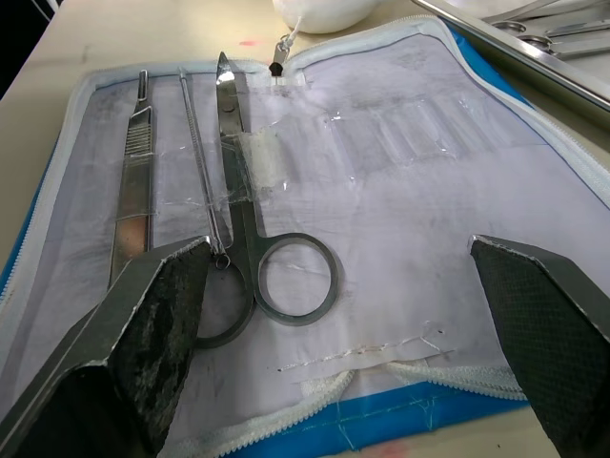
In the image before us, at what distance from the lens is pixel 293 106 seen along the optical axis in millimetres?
151

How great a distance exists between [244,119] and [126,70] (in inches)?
2.86

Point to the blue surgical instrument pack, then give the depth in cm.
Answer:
(380, 192), 11.6 cm

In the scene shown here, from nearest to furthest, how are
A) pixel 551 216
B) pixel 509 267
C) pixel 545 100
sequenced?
pixel 509 267, pixel 551 216, pixel 545 100

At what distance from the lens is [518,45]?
0.544 feet

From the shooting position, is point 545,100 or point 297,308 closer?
point 297,308

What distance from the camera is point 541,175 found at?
115 mm

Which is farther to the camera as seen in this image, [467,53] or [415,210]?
[467,53]

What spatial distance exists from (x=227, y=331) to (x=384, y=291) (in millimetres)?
40

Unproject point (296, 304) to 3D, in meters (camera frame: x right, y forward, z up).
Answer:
(-0.002, 0.095, -0.020)

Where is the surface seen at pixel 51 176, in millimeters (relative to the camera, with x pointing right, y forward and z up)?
(-90, 131, 17)

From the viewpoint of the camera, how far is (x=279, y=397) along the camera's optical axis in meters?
0.08

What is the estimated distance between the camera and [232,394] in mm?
83

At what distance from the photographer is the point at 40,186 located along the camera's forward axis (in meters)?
0.13

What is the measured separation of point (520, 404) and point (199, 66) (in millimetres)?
181

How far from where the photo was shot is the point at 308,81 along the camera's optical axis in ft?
0.54

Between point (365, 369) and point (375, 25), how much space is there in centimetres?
19.2

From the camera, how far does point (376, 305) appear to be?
0.09 meters
